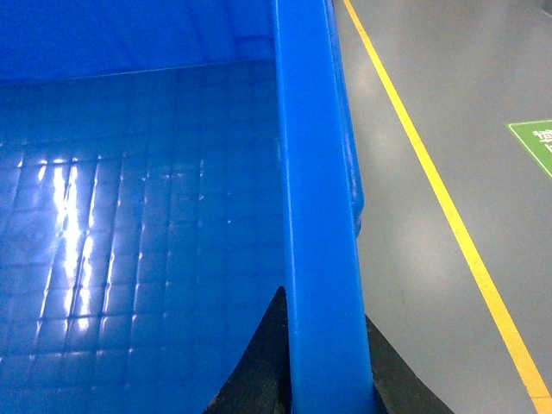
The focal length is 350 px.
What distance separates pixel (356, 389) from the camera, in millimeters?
66 mm.
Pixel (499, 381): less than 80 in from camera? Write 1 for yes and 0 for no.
1
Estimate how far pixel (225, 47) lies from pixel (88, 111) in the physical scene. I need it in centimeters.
12.9 cm.
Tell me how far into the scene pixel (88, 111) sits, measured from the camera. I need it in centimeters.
29.2 cm.
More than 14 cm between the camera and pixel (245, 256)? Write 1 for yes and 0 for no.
1
